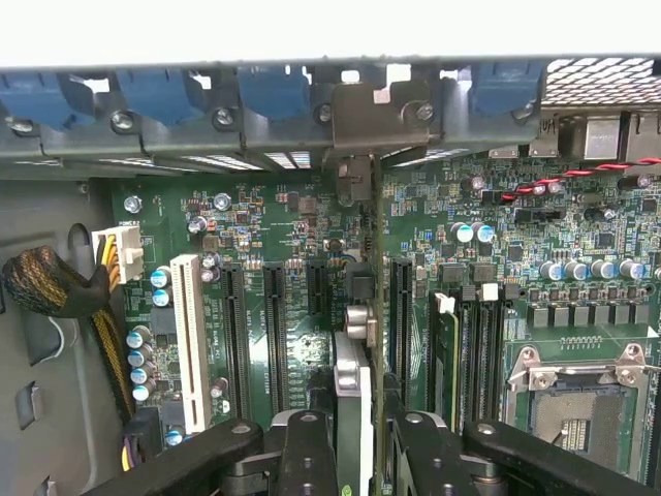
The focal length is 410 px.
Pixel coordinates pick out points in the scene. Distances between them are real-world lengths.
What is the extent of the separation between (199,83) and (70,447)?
0.166 m

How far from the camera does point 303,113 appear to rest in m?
0.080

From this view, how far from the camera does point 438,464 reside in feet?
0.271

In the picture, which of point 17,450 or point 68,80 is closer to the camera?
point 68,80

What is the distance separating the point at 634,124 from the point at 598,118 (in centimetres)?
1.5

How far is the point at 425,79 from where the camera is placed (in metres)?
0.083

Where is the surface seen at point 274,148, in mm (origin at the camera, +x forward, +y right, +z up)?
(89, -12, 23)

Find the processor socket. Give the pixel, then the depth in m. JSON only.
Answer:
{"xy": [578, 408], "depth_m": 0.214}

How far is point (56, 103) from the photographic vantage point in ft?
0.230

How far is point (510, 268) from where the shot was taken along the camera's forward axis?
20.2 centimetres

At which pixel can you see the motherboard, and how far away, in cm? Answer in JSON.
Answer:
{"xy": [280, 221], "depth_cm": 19.5}

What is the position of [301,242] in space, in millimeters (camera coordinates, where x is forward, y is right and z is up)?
(196, -14, 5)

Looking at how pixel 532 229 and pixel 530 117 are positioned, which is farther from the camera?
pixel 532 229

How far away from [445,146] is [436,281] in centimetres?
11.8

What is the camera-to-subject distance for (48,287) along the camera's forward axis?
128 mm

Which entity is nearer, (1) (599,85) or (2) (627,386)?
(1) (599,85)

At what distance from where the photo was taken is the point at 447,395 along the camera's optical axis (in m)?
0.197

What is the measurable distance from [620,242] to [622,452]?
117 mm

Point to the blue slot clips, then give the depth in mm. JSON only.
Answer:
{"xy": [274, 92], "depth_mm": 70}

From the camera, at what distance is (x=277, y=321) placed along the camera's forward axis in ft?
0.660

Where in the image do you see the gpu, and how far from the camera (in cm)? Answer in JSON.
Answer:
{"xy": [353, 383], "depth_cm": 12.6}
